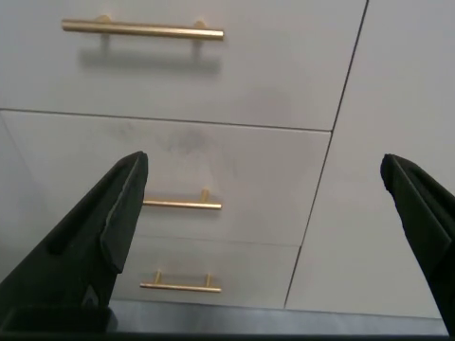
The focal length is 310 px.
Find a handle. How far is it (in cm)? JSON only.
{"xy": [100, 25], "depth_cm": 26.8}
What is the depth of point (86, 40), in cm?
29.2
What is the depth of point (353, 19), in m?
0.276
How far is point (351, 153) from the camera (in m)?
0.385
